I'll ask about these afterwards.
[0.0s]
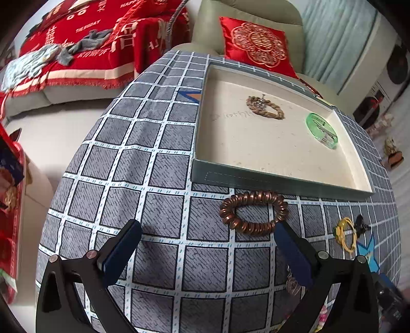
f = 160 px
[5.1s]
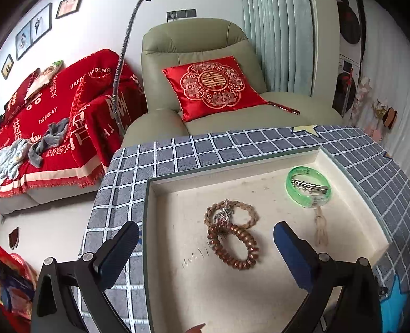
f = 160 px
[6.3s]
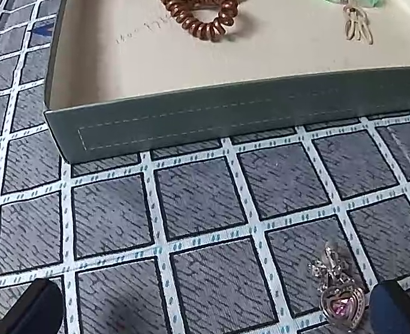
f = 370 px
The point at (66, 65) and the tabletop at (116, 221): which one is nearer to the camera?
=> The tabletop at (116, 221)
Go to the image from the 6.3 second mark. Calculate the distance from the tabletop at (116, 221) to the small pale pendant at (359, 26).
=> 0.215m
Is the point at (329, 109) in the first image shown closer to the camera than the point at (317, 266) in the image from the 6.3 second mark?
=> No
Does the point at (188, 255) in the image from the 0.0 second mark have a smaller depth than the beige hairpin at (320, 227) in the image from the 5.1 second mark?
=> Yes
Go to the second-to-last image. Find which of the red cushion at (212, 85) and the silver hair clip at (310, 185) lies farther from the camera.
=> The red cushion
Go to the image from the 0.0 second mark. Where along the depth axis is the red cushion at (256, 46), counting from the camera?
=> 0.559m
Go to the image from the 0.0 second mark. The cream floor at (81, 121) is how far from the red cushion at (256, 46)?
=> 1.194m
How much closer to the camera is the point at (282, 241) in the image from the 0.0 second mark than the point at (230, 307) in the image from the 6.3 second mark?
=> 0.038m
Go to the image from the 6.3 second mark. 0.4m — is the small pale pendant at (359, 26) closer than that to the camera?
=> Yes
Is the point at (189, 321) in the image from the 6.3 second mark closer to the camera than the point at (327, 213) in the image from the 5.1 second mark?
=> Yes
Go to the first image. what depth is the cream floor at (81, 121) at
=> 0.815m
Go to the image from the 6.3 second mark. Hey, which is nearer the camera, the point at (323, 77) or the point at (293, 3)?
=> The point at (323, 77)
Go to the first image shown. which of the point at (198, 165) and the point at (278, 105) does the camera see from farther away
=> The point at (278, 105)
